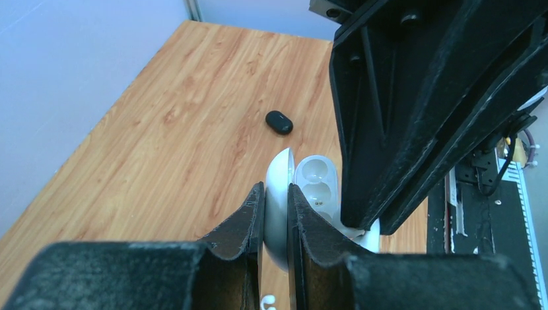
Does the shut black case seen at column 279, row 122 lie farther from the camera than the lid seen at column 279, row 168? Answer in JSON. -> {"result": true}
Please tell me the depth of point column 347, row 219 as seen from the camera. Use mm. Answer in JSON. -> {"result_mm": 117}
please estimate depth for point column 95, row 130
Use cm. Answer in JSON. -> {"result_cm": 63.4}
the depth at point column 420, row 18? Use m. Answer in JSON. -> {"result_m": 0.095}
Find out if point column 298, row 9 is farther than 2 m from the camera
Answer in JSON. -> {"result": false}
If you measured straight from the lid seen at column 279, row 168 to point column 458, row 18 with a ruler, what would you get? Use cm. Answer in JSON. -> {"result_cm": 9.7}
